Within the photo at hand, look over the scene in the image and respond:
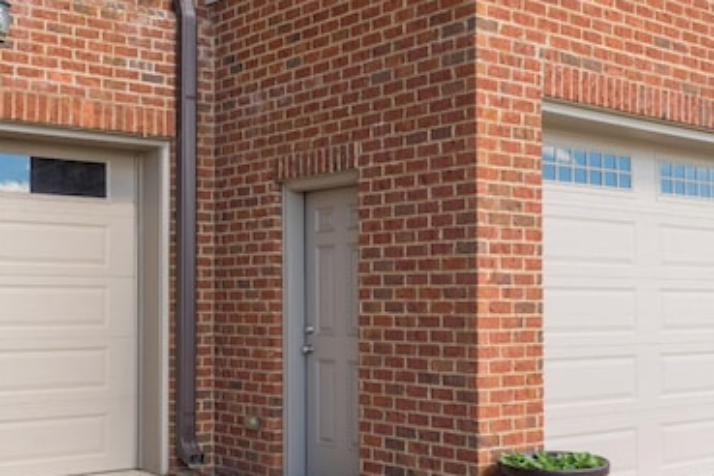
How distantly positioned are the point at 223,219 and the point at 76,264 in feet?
3.57

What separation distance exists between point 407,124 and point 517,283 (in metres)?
1.14

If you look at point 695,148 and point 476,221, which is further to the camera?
point 695,148

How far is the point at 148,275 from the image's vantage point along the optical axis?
7.61 meters

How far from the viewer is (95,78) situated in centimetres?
719

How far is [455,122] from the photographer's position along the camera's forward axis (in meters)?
5.88

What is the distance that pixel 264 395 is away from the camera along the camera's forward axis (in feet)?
23.5

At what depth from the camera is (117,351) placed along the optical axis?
7577 millimetres

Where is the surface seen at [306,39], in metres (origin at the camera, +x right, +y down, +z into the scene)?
(-0.33, -1.30, 6.99)

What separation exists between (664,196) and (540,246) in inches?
70.3

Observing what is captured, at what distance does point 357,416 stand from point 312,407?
1.68 feet

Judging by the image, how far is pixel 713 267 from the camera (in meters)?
7.73

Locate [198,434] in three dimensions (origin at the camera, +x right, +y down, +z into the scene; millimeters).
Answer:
(-1155, 1429, 7524)

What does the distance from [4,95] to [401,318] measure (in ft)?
9.66

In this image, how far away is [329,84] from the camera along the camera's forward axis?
677 centimetres

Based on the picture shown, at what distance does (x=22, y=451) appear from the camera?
23.3 ft

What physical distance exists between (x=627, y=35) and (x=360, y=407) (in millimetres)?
2874

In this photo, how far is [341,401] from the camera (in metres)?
6.90

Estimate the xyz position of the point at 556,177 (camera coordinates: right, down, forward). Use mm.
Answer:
(1268, -385, 6706)

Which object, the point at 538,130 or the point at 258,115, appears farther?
the point at 258,115

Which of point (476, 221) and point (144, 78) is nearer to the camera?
point (476, 221)
